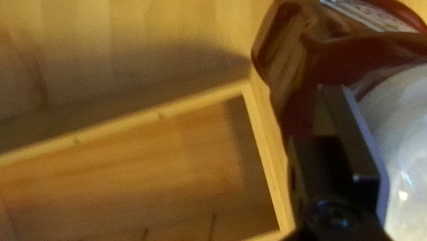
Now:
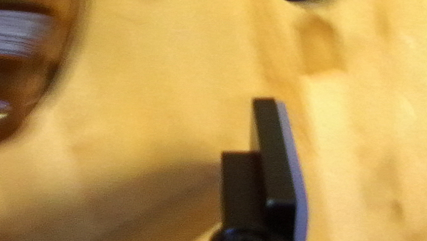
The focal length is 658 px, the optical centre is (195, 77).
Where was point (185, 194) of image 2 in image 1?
[196, 74]
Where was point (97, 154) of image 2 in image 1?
[130, 9]
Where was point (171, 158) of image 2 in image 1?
[192, 31]
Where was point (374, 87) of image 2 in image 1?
hidden
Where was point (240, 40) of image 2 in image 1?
out of view
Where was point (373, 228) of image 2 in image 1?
hidden
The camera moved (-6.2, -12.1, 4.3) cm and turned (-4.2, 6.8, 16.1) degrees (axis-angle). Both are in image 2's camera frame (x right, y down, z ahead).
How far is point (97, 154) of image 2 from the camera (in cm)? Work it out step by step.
Same point in image 1: (130, 9)
Lens distortion: small
Corrected for the turn = (130, 9) rotated by (4.2, -6.8, -16.1) degrees = (26, -9)
Parallax in y = -9 - 154 = -163 px
Pixels from centre = -9 - 77 = -86 px
Depth = (focal length · move down - pixels from centre · move ahead) / parallax = (658 · (-12.1) - (-86) · 4.3) / (-163) = (-7961.8 - (-369.8)) / (-163) = -7592 / (-163) = 46.6 cm
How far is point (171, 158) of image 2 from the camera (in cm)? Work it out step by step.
Same point in image 1: (192, 31)
Lens distortion: small
Corrected for the turn = (192, 31) rotated by (4.2, -6.8, -16.1) degrees = (94, -4)
Parallax in y = -4 - 158 = -162 px
Pixels from centre = -4 - 77 = -81 px
Depth = (focal length · move down - pixels from centre · move ahead) / parallax = (658 · (-12.1) - (-81) · 4.3) / (-162) = (-7961.8 - (-348.3)) / (-162) = -7613.5 / (-162) = 47.0 cm
